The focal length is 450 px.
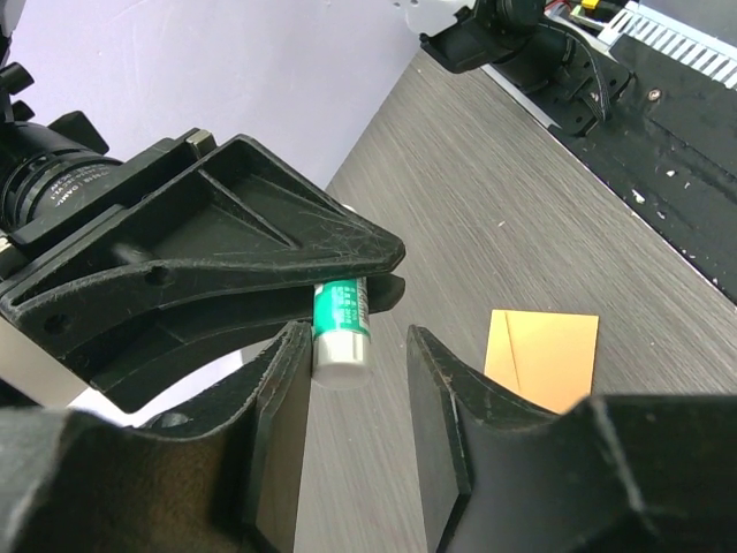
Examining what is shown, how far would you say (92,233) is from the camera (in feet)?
0.482

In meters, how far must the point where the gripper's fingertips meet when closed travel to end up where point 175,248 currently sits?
0.073

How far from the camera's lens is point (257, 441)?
2.88 inches

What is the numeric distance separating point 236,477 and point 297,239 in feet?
0.351

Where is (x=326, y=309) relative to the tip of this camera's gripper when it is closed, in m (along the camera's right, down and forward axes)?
(-0.011, -0.008, 0.002)

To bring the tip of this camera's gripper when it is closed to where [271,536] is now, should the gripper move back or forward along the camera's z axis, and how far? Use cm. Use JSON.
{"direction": "back", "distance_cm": 6.6}

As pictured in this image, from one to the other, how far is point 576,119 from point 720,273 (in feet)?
0.638

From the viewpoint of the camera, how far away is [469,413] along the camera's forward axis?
0.247ft

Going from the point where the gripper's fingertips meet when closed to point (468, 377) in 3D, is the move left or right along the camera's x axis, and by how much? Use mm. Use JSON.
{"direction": "right", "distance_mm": 25}

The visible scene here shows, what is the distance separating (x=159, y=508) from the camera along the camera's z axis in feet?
0.151

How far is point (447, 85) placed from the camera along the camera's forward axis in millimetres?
609

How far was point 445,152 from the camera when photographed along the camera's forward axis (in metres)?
0.582

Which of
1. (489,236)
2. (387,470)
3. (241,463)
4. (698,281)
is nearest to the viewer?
(241,463)

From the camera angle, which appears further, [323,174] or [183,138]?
[323,174]

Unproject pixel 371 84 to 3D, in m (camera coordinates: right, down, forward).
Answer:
(0.003, -0.322, 0.747)

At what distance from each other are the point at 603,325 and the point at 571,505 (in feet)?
1.243

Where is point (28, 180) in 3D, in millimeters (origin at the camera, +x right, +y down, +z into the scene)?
(-141, -41, 184)

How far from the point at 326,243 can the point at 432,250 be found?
1.352ft

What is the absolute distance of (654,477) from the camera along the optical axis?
0.031 meters

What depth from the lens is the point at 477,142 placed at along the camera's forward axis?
53.8 centimetres

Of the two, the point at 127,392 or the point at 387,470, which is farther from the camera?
the point at 387,470

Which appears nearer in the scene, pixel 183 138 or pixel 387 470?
pixel 183 138

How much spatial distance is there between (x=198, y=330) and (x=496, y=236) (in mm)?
377

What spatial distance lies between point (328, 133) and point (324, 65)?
0.115 m

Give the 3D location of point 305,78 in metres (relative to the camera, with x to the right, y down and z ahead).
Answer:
(-0.100, -0.314, 0.707)

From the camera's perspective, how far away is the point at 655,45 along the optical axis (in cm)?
38.9

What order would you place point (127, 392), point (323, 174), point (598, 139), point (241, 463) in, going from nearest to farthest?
1. point (241, 463)
2. point (127, 392)
3. point (598, 139)
4. point (323, 174)
